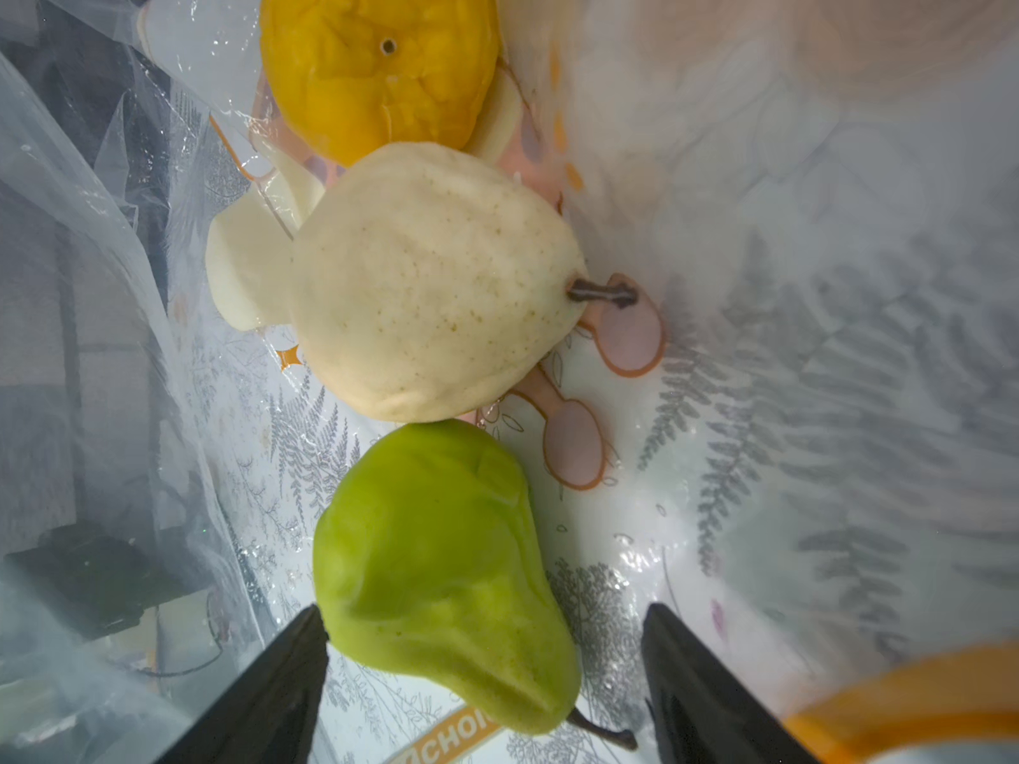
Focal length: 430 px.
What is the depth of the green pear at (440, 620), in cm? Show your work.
Real size ~ 5.5 cm
Opposite edges: (350, 659), (545, 577)
Size in the image = sqrt((545 - 350)**2 + (659 - 577)**2) = 212 px
Distance = focal length * real size / size in the image = 430 * 5.5 / 212 = 11.2 cm
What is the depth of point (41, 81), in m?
0.432
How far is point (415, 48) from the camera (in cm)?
12.9
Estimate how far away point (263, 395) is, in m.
0.318
